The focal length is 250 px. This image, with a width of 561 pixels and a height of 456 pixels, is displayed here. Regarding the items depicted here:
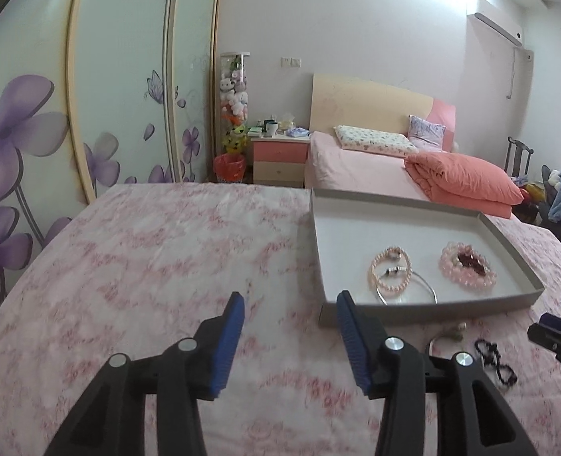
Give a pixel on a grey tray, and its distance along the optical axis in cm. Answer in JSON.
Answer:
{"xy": [431, 317], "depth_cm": 18.7}

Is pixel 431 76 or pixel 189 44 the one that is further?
pixel 431 76

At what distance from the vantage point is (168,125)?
1307 mm

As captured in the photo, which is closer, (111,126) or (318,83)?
(111,126)

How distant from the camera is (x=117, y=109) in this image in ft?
2.67

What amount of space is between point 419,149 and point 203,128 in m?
1.86

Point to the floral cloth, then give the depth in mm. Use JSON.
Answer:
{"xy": [152, 265], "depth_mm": 252}

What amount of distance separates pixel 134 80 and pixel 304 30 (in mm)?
1573

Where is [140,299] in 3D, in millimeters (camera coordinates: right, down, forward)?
(-141, 70, 210)

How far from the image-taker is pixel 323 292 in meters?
0.20

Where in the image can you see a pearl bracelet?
[390,265]

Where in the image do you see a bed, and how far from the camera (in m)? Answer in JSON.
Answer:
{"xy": [371, 165], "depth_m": 1.504}

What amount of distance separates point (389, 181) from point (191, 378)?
1452mm

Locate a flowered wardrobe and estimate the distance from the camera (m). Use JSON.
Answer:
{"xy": [112, 97], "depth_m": 0.747}

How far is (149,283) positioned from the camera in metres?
0.23

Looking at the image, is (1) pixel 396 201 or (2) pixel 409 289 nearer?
(2) pixel 409 289

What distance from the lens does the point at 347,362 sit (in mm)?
170

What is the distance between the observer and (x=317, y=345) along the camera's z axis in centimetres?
18.4

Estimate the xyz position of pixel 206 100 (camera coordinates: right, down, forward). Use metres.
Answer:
(-0.651, -1.118, 1.868)

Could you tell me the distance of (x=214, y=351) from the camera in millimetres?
73

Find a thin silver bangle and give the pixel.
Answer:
(409,294)

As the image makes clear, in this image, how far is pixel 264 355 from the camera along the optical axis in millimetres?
175

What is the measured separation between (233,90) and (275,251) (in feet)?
6.41
